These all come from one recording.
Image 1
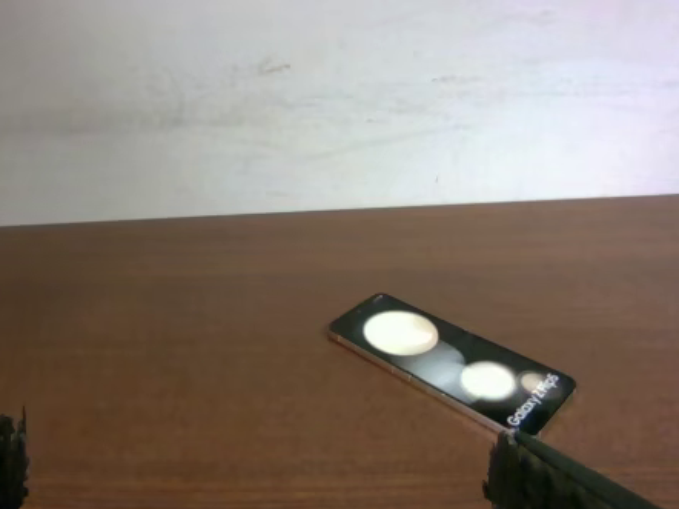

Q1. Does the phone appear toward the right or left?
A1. Right

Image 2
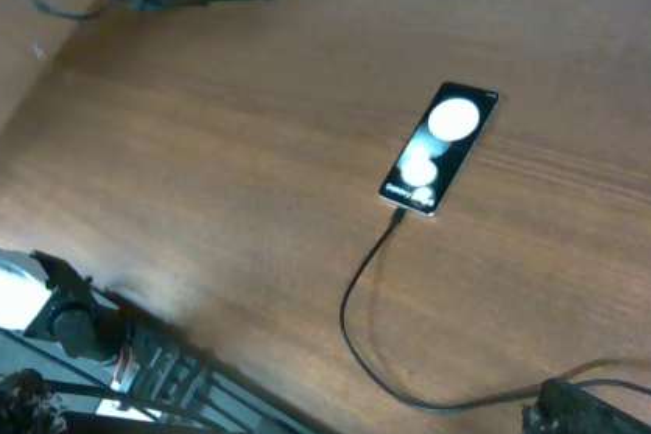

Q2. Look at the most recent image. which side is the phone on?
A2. Right

